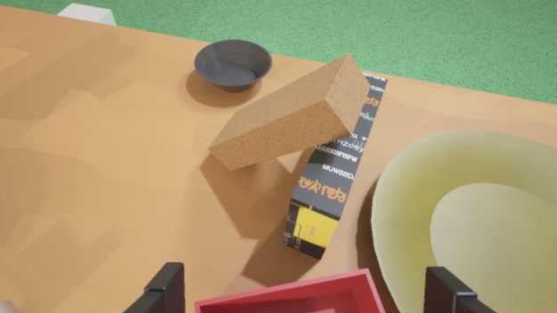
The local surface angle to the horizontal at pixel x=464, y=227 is 0 deg.
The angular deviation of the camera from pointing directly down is 39 deg.
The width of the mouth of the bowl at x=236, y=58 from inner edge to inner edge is 7.9cm.
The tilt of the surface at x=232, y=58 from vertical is 37 deg.
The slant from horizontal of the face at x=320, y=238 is 90 deg.
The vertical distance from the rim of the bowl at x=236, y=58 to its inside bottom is 2.2cm.
